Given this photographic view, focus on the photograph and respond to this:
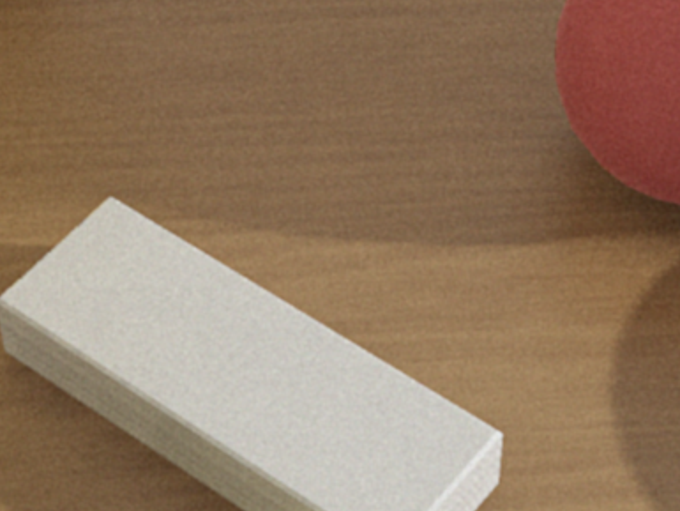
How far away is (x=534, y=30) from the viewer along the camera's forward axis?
0.580 meters

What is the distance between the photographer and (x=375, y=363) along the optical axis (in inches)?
19.00

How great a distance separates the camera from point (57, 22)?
1.917 ft

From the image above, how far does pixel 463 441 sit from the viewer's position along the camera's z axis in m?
0.469

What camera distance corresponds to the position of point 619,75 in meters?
0.499

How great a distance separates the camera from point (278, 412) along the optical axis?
1.555 feet

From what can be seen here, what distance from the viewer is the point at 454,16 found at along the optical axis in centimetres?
58.4

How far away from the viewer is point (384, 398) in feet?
1.563
